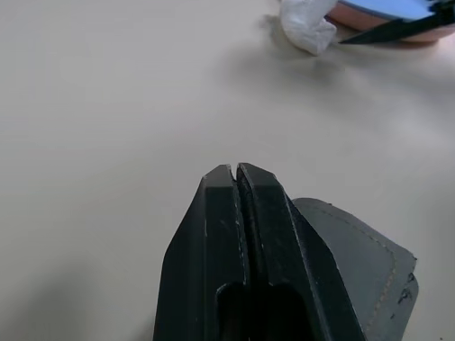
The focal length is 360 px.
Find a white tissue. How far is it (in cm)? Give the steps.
Position in the image: (305, 28)
Endpoints: (280, 10), (328, 22)
Apparent size = √((328 - 280)² + (22 - 10)²) = 49 px
Real size ≈ 4.4 cm
Depth = focal length × real size / apparent size = 360 × 4.4 / 49 = 32.3 cm
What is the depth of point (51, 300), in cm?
13.2
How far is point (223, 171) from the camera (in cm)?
8.8
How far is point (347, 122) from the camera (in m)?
0.241
